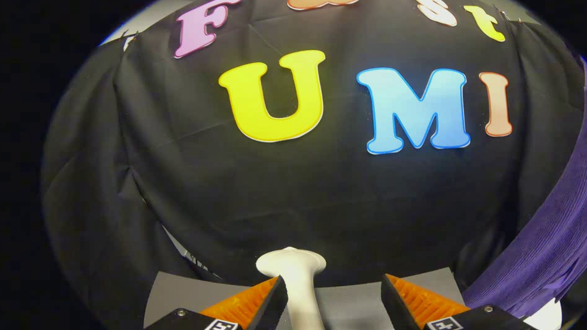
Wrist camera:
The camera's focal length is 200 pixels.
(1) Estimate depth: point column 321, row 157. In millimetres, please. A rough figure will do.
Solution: 658 mm
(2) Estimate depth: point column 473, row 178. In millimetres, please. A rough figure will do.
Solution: 564 mm
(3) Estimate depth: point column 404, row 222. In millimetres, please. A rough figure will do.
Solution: 685 mm
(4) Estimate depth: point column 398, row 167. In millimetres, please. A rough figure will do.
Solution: 617 mm
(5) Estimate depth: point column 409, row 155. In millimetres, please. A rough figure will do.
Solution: 594 mm
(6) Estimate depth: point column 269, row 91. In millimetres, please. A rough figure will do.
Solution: 594 mm
